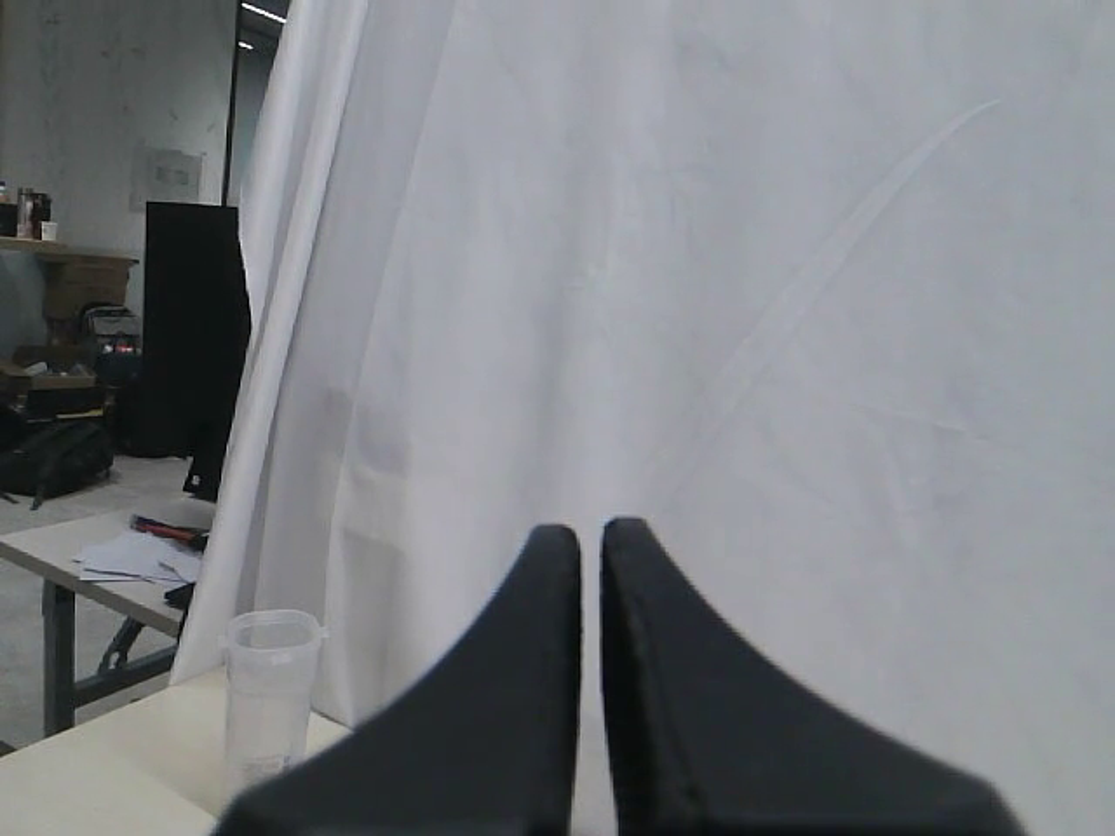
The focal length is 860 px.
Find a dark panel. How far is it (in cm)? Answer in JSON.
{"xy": [192, 331], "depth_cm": 127.5}
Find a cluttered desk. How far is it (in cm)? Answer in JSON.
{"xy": [79, 561], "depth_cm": 124.8}
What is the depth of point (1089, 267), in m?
0.61
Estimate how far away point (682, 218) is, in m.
0.76
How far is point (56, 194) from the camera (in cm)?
442.6
